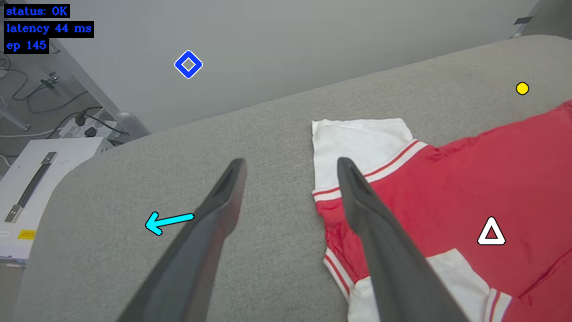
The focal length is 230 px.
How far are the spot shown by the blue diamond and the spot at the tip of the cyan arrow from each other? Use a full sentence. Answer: The straight-line distance between the spot shown by the blue diamond and the spot at the tip of the cyan arrow is 37.5 cm.
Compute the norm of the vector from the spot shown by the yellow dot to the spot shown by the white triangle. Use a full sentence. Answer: A string stretched from the spot shown by the yellow dot to the spot shown by the white triangle would measure 28.8 cm.
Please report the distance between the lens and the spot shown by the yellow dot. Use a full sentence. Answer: The depth of the spot shown by the yellow dot is 36.5 cm.
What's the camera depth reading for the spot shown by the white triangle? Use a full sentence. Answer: The distance from the camera to the spot shown by the white triangle is 24.5 cm.
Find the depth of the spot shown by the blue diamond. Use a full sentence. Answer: The distance between the lens and the spot shown by the blue diamond is 50.2 cm.
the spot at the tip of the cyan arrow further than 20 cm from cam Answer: yes
